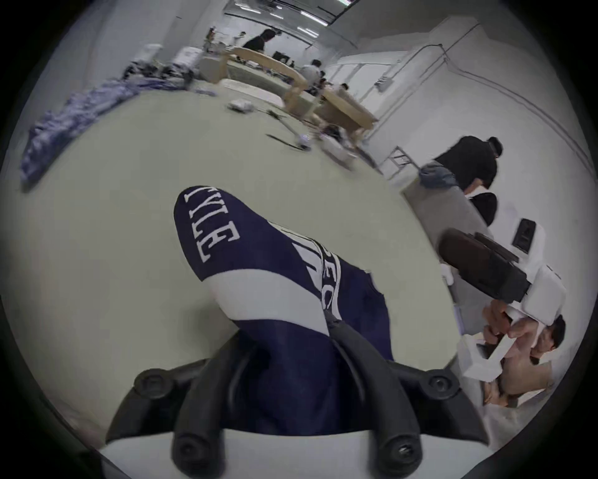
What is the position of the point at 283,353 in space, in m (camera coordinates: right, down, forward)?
(-0.006, 0.046, 0.062)

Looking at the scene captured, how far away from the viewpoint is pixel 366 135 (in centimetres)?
316.9

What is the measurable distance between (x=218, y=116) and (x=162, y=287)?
46.9cm

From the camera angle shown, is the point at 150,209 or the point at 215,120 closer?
the point at 150,209

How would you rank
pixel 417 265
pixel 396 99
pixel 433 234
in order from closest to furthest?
pixel 417 265 < pixel 433 234 < pixel 396 99

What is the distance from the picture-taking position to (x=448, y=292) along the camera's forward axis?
64.3cm

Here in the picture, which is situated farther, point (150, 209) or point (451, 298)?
point (451, 298)

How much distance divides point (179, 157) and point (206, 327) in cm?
27.2

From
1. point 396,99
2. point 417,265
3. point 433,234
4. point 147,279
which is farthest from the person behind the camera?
point 396,99

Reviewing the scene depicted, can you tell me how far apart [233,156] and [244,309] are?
0.33m

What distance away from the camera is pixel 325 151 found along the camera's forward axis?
2.118 ft

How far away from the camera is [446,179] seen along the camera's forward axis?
0.80m

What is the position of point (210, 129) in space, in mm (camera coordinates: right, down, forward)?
(-207, -259, 329)

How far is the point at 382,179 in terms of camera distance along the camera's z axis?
97.3 cm

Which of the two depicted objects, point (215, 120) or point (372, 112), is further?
point (372, 112)

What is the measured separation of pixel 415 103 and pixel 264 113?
3768 mm

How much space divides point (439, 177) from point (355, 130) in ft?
2.98

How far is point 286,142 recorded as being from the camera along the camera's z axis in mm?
487

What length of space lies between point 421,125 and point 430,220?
2917mm

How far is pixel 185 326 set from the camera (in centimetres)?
13.4

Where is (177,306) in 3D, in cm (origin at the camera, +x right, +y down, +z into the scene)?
(-11.9, 6.5, 14.0)

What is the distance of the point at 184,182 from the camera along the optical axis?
0.721 ft

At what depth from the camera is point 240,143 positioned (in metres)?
0.36
